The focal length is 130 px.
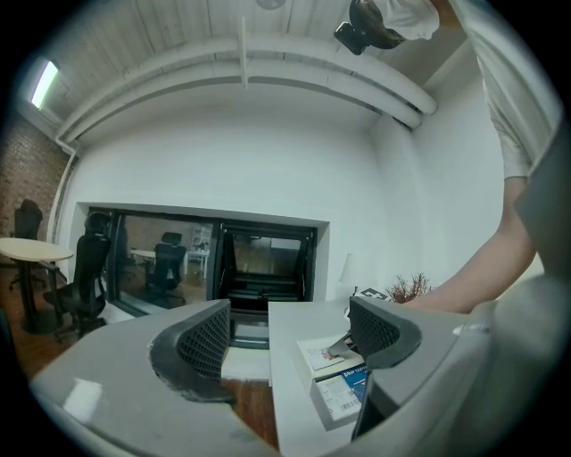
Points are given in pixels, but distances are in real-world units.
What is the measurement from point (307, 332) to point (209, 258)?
98.7 cm

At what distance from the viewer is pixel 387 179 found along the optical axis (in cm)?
104.9

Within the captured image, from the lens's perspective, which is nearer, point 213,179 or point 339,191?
point 213,179

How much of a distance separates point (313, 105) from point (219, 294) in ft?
6.724

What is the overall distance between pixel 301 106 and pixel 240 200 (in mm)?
1164

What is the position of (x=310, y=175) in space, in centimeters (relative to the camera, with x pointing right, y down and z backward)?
(18.8, -43.0, -103.8)

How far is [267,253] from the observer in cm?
143.7

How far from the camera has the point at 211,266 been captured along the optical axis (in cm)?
106.1

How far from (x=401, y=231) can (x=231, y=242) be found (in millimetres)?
1568

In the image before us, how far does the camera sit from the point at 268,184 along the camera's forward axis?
3.211 ft

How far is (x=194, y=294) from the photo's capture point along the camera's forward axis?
3.494ft

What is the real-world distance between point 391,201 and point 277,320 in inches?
50.34

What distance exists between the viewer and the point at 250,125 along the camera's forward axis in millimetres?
1054

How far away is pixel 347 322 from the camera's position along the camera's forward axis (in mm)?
565

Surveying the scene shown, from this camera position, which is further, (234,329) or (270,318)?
(234,329)

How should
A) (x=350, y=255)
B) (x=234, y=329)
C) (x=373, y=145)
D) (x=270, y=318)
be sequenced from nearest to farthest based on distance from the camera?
(x=270, y=318) < (x=350, y=255) < (x=234, y=329) < (x=373, y=145)

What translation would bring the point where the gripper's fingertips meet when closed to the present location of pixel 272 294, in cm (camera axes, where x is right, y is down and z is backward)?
(-17.2, 70.4, -133.6)

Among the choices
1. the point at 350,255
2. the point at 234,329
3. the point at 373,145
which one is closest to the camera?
the point at 350,255

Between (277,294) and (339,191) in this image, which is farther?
(277,294)

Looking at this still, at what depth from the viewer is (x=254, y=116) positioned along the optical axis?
3.543 feet

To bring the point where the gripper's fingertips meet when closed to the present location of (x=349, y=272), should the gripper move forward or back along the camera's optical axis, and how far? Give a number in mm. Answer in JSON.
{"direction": "forward", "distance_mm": 542}

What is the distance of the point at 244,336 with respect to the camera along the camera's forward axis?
3.405ft

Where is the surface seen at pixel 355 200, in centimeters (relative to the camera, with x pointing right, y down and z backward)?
(58.5, -23.8, -105.9)

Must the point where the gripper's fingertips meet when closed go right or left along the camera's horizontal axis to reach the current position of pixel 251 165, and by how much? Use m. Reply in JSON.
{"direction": "left", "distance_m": 0.290}

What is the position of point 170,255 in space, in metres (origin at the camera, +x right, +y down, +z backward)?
(-1.167, 0.277, -1.090)

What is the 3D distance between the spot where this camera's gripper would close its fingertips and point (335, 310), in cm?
81.9

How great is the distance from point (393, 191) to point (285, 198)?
96.6 cm
